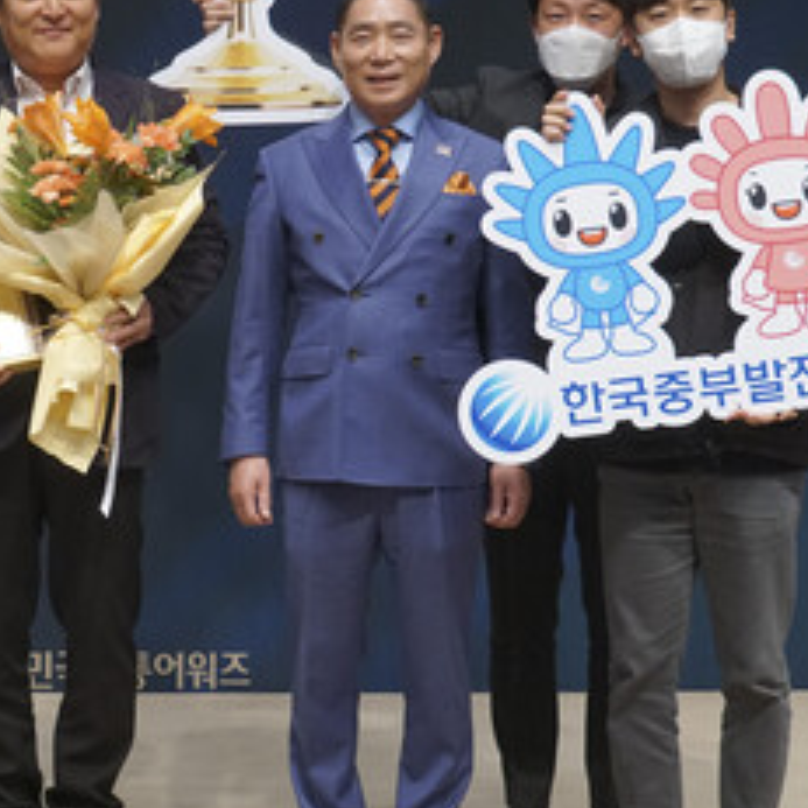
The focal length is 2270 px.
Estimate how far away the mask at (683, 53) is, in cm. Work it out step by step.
Edges: (641, 52), (728, 52)
Real size ≈ 15.0 cm
Size in the image = 728 - 641 = 87 px
Distance from the camera = focal length * real size / size in the image = 2270 * 15.0 / 87 = 391.4 cm
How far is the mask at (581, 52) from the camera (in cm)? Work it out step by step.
Edges: (537, 55), (617, 55)
Real size ≈ 15.1 cm
Size in the image = 617 - 537 = 80 px
Distance from the camera = focal length * real size / size in the image = 2270 * 15.1 / 80 = 428.5 cm
